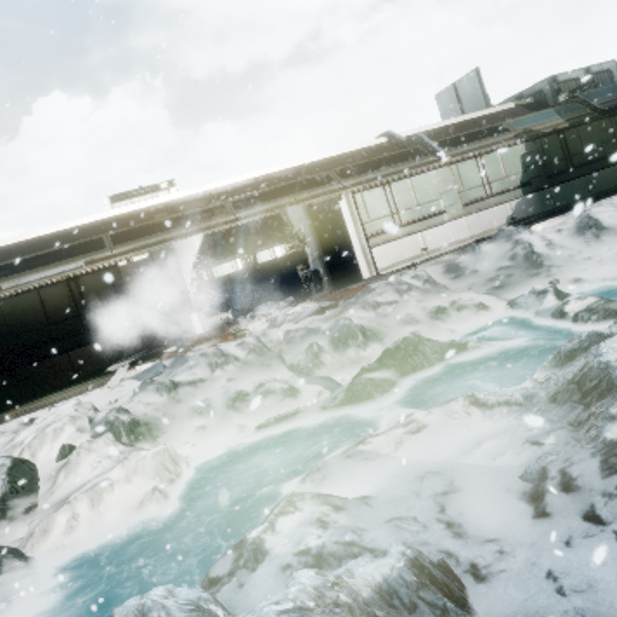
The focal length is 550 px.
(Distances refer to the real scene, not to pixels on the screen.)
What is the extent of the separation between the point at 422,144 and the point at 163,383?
500 inches

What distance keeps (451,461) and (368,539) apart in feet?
5.39

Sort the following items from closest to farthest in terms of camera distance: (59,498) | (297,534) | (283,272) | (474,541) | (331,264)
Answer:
(474,541), (297,534), (59,498), (331,264), (283,272)

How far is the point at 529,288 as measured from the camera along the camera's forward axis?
42.4 feet

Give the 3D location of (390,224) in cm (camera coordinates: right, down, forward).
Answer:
(254, -266, 1717)

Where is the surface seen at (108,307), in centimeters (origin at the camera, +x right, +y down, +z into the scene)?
(-525, -6, 1440)

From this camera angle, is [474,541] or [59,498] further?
[59,498]

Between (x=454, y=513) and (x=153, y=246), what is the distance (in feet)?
39.4

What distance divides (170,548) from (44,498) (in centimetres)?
275

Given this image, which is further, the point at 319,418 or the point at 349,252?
the point at 349,252

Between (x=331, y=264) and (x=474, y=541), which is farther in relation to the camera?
(x=331, y=264)

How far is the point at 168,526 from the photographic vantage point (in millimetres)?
7355

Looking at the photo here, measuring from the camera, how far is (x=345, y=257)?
662 inches

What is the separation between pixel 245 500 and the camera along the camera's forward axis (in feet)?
24.3

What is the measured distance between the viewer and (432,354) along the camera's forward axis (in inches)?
391

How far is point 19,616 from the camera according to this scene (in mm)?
6078

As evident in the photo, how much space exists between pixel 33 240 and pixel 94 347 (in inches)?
178

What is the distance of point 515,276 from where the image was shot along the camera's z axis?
13626mm

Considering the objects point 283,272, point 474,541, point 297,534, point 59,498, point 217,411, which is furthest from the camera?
point 283,272

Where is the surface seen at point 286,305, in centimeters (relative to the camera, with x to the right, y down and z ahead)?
(-67, -12, 1661)

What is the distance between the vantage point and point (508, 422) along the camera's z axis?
674cm

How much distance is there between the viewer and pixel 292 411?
9.62 meters

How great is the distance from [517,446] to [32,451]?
773 centimetres
